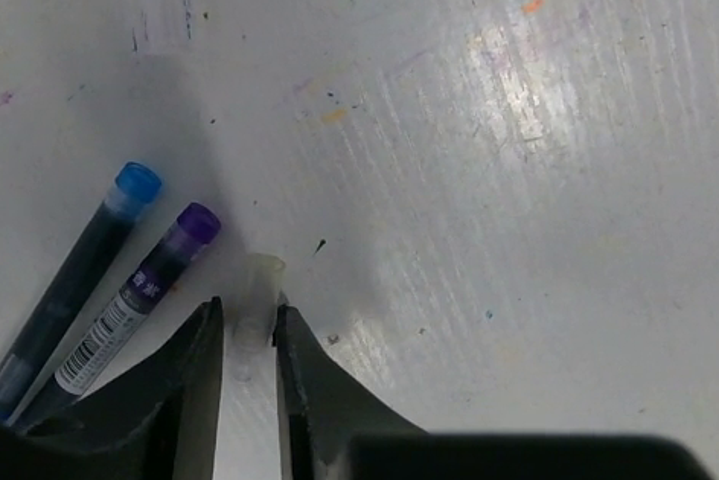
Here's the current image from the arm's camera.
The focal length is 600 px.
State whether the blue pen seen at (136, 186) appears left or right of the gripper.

left

